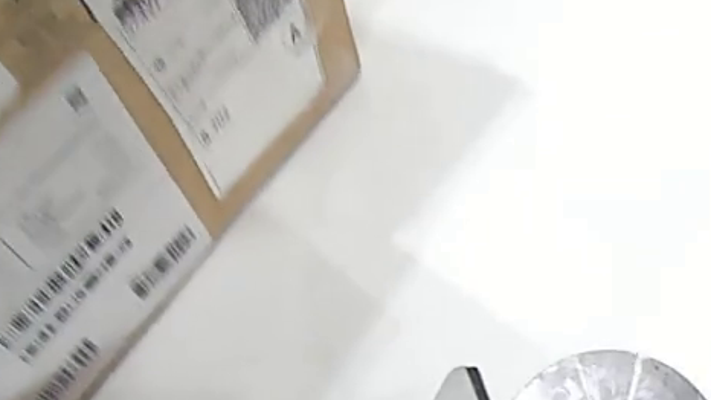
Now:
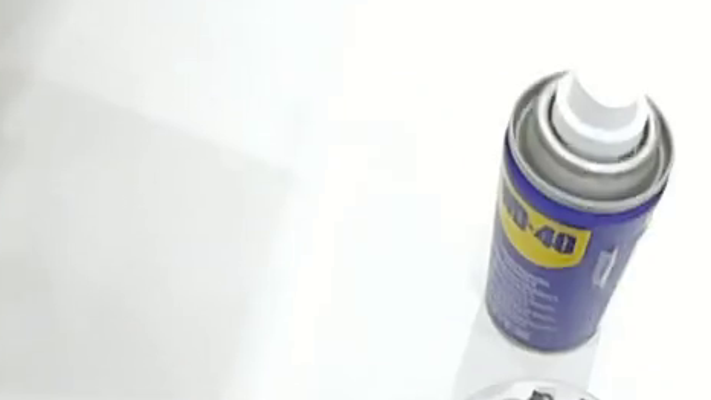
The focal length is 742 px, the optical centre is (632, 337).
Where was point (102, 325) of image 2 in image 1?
out of view
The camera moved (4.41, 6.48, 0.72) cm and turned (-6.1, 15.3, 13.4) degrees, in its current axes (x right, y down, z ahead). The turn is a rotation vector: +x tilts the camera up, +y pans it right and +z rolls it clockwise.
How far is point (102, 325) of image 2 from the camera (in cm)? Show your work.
Match in image 1: out of view, so can't triangulate
Depth ≈ 23.6 cm
